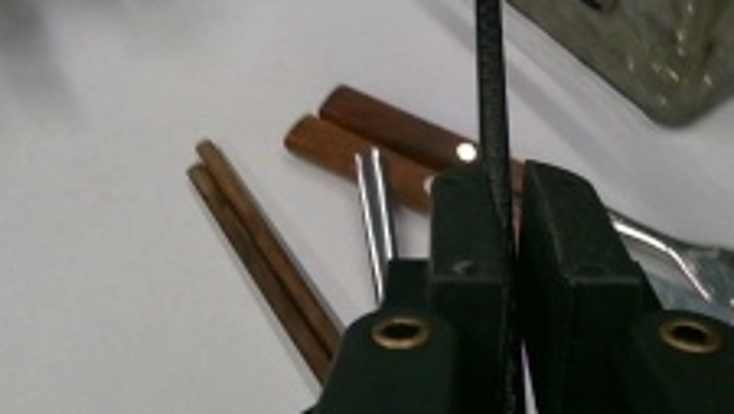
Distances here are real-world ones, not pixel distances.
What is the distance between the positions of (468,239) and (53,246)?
0.218 metres

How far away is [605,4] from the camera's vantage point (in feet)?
0.759

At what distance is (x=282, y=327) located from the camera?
0.224 meters

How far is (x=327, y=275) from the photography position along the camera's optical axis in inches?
9.13

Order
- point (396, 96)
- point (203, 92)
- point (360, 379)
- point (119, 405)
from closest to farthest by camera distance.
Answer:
1. point (360, 379)
2. point (119, 405)
3. point (396, 96)
4. point (203, 92)

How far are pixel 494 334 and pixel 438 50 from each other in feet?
0.733

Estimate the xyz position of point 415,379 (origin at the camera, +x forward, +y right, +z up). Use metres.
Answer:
(0.062, 0.004, -0.015)

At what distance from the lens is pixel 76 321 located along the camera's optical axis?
0.242m

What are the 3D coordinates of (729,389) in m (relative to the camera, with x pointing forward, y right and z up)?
(0.059, 0.031, -0.016)

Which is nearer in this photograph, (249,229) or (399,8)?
(249,229)

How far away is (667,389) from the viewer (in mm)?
60

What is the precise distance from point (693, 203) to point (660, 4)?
0.210ft

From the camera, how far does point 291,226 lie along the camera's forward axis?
246 mm

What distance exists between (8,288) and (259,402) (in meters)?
0.105

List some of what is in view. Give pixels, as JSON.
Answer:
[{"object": "thin black chopstick", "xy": [487, 21]}]

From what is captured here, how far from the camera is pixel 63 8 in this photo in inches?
13.83

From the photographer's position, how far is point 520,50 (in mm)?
274

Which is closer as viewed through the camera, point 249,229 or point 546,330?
point 546,330
